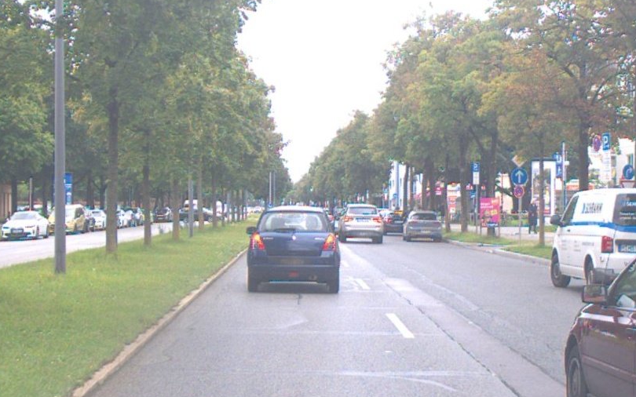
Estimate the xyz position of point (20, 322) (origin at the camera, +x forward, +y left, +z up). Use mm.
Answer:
(14060, 3295, -1308)

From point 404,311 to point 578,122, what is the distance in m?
20.8

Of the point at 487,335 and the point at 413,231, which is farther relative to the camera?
the point at 413,231

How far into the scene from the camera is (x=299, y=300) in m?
20.7

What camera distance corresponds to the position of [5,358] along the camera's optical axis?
10.8m

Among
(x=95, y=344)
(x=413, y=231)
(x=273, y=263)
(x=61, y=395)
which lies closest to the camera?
(x=61, y=395)

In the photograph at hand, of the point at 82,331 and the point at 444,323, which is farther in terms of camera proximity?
the point at 444,323

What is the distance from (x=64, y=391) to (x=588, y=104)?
28.9 meters

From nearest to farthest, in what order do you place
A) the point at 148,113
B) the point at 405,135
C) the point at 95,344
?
the point at 95,344 → the point at 148,113 → the point at 405,135

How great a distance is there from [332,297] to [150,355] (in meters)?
8.82

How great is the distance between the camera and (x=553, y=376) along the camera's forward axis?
11691 mm

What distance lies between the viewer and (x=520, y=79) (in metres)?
38.2

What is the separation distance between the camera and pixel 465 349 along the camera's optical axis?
45.6ft

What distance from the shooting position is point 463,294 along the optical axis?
23.2m

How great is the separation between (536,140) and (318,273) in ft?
75.3

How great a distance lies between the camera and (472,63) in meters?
54.8

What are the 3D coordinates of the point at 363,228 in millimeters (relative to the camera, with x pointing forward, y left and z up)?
(55090, -2015, -1265)

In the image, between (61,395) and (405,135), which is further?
(405,135)

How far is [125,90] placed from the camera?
89.2ft

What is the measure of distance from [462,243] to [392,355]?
144 ft

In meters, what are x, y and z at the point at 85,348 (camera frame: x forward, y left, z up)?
(11.56, 2.12, -1.31)

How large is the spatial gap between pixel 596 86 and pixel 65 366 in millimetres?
28136

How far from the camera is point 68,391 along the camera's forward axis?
9.37 m
